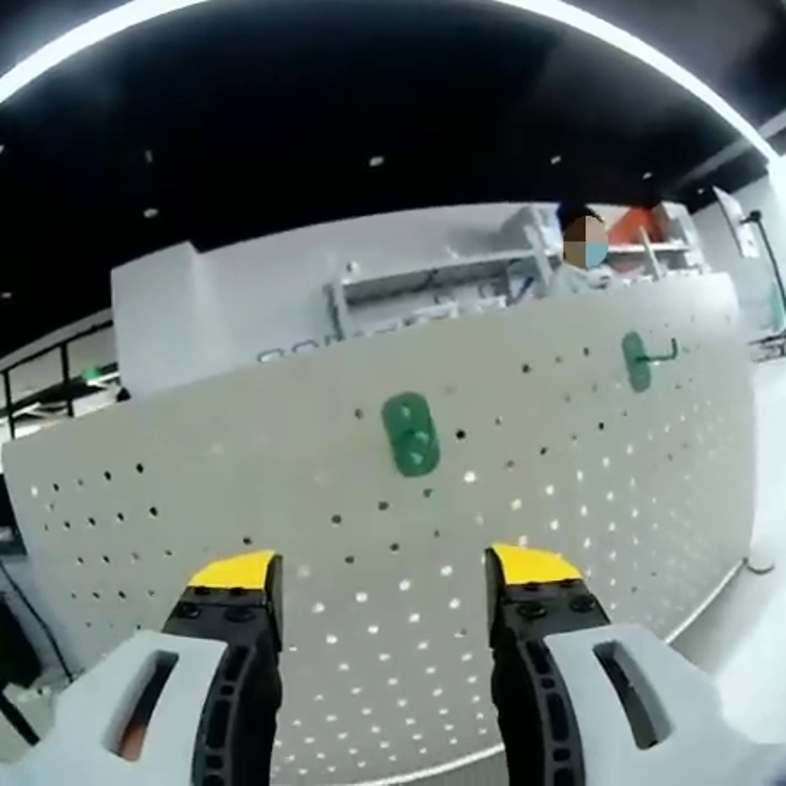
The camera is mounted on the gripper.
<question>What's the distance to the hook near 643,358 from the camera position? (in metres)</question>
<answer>Somewhere near 0.220 metres.</answer>
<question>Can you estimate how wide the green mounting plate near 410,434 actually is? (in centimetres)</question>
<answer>Somewhere near 2.5 centimetres.</answer>
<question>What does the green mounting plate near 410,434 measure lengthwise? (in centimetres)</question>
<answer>It's 4.6 centimetres long.</answer>
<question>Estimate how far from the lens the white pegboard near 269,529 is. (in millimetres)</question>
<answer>Its depth is about 179 millimetres.</answer>
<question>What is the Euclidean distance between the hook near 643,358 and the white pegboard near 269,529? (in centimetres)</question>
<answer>My estimate is 27.8 centimetres.</answer>
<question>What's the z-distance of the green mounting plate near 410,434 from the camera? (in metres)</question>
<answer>Somewhere near 0.193 metres.</answer>
